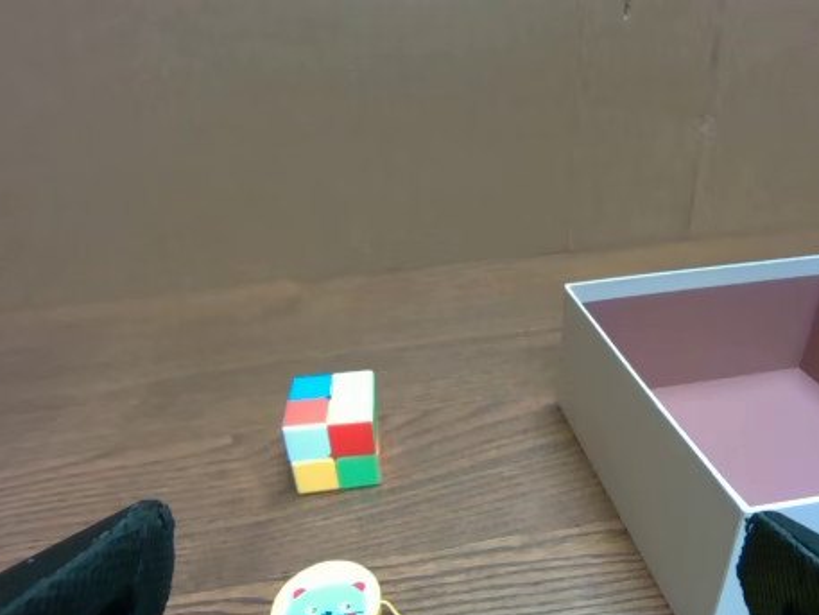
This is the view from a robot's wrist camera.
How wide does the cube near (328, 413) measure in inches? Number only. 2.0
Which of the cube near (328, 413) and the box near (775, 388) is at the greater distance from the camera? box
